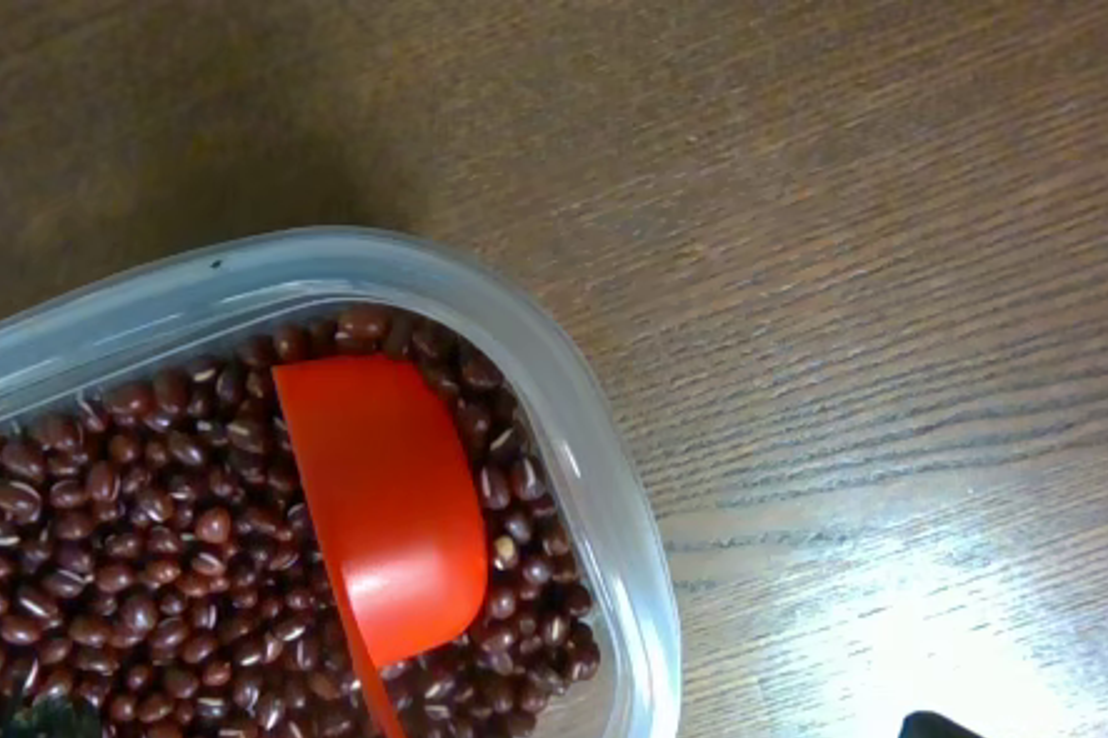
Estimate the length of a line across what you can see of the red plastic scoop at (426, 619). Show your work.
Actual span ≈ 2.4 cm
Endpoints: (347, 640), (480, 605)
Span in the image = √((480 − 347)² + (640 − 605)²) = 138 px
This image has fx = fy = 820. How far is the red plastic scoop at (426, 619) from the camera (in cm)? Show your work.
Depth = focal length × actual span ÷ span in the image = 820 × 2.4 ÷ 138 = 14.3 cm
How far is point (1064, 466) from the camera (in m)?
0.20
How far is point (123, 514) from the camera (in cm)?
15.3
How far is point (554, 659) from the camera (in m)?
0.16
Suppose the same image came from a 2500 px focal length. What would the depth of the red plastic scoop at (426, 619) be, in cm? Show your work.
Depth = focal length × actual span ÷ span in the image = 2500 × 2.4 ÷ 138 = 43.5 cm
